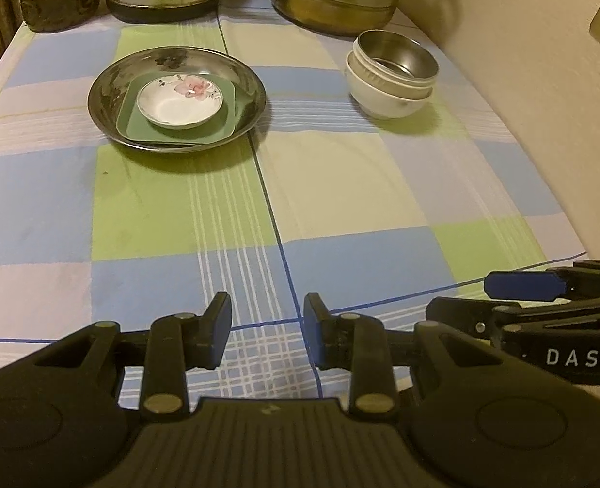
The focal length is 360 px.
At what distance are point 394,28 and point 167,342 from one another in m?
0.789

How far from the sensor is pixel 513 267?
1.270 ft

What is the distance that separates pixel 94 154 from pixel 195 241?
0.161 meters

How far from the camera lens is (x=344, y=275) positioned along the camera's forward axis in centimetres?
33.7

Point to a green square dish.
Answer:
(158,135)

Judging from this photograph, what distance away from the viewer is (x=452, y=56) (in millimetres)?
643

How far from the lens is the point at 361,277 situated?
34.0cm

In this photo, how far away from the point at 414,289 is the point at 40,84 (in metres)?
0.545

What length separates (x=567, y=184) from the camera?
1.524ft

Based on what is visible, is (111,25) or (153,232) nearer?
(153,232)

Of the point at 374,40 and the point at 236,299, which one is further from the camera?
the point at 374,40

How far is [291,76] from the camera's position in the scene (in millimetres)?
482

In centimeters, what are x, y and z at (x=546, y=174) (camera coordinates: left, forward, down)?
(-42.2, 50.1, -10.5)

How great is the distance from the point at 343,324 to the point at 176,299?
0.712ft

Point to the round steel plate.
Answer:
[111, 99]

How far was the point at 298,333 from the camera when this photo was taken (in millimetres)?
301

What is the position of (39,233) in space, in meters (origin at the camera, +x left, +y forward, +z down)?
(0.248, 0.280, -0.005)

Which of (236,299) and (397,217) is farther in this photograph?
(397,217)

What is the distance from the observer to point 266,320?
300mm
